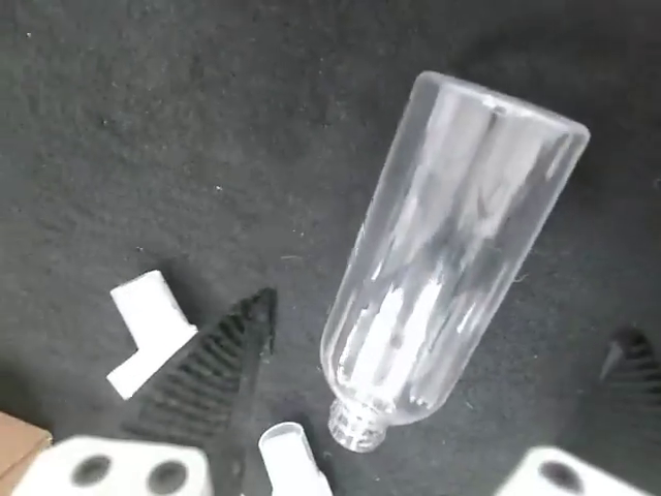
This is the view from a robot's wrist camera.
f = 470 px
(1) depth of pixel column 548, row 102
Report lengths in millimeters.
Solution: 124 millimeters.
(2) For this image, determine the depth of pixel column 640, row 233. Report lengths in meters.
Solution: 0.128 meters.
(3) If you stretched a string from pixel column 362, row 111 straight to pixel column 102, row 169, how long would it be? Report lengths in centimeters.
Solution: 9.4 centimeters.
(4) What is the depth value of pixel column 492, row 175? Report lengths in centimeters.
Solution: 10.4 centimeters.
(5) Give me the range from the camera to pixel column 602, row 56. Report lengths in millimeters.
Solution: 117 millimeters.
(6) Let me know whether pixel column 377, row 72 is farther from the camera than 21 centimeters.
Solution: No.
